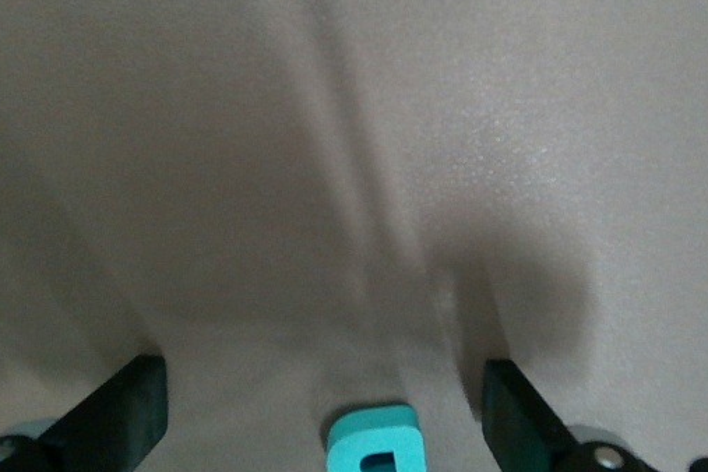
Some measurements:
In end-effector coordinates, the vertical delta from the gripper's pointing axis to the small teal letter is 0.2 cm down.
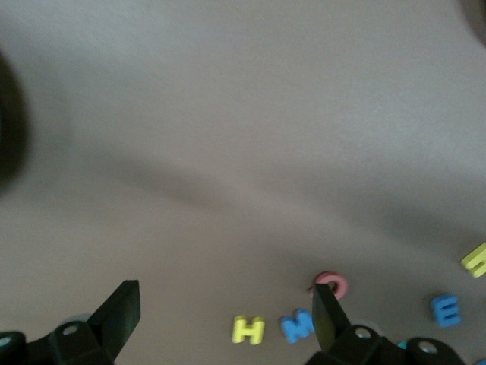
In end-effector coordinates, the vertical delta from the gripper's pointing axis to the yellow letter @ (254, 331) is 11.6 cm down.
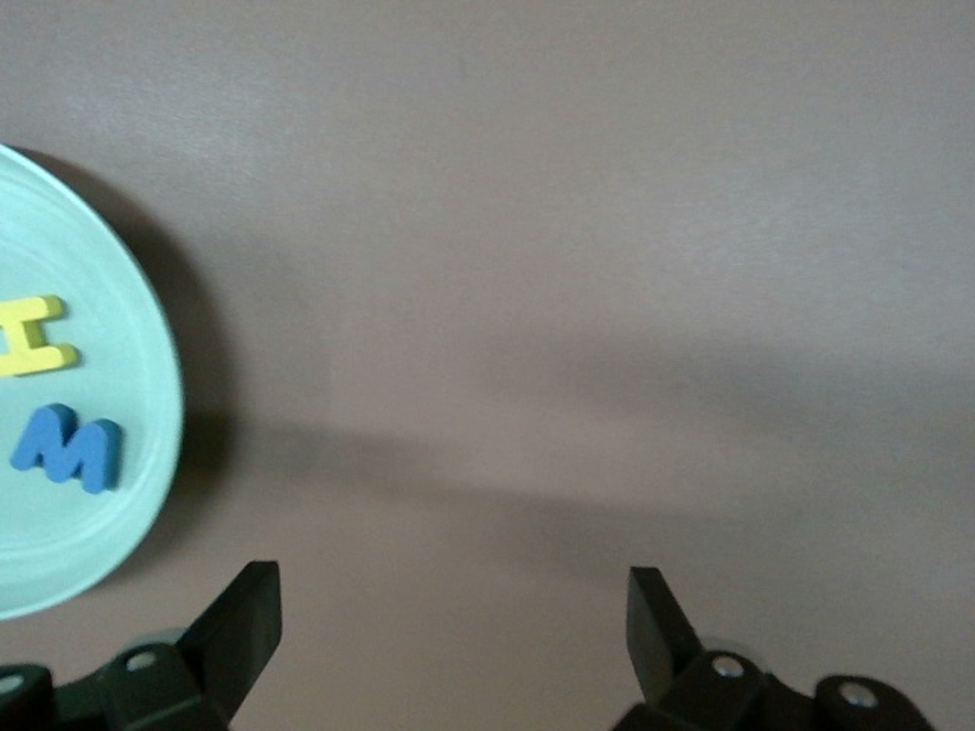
In end-effector coordinates, the vertical delta from the gripper's pointing axis to the blue letter @ (69, 453) is 2.1 cm up.
